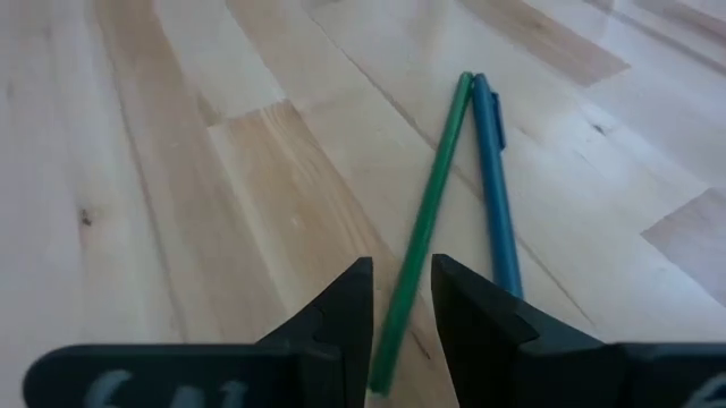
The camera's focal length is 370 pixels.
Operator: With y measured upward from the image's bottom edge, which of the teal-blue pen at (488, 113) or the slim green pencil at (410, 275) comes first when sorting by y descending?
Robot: the teal-blue pen
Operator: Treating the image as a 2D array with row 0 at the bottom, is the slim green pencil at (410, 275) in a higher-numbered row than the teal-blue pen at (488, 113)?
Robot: no
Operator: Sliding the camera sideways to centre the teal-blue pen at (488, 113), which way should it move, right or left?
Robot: right
